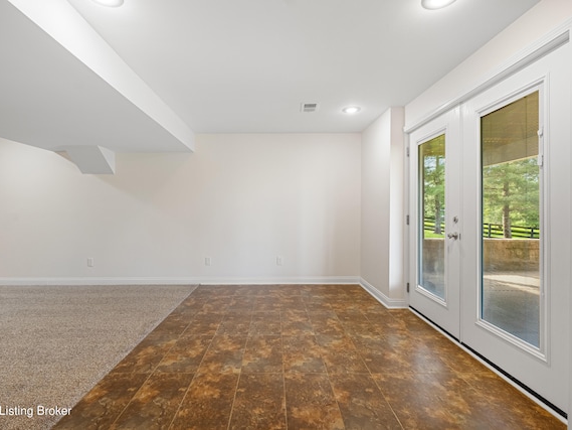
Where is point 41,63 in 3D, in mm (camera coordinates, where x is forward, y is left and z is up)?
(1806, 1647, 1015)

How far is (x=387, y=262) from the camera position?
3.45 m

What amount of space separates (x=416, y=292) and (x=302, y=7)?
299 centimetres

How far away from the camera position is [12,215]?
14.3 ft

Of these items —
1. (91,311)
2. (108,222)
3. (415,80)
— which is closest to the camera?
(415,80)

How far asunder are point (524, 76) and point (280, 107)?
226cm

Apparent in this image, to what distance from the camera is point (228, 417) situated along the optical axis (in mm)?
1536

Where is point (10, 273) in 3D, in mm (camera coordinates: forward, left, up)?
(4370, 4503, -953)

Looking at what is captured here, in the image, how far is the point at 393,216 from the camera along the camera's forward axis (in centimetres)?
340

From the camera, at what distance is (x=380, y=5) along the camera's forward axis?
1.69 metres

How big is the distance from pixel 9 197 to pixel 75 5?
434 centimetres

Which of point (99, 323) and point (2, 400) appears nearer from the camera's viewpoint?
point (2, 400)

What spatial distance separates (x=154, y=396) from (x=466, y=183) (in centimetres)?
281

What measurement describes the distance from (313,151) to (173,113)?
2.16 m

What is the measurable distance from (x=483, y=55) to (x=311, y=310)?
290cm

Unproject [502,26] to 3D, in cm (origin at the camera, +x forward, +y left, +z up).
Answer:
(190, -147, 128)

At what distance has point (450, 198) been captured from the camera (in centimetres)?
255

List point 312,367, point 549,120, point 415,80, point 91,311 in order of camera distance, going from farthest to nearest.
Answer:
point 91,311 > point 415,80 > point 312,367 > point 549,120

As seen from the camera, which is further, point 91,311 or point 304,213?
point 304,213

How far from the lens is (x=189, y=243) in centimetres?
446

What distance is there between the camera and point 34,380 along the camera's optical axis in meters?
1.88

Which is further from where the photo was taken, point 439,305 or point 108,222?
point 108,222

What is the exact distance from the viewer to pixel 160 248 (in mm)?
4453
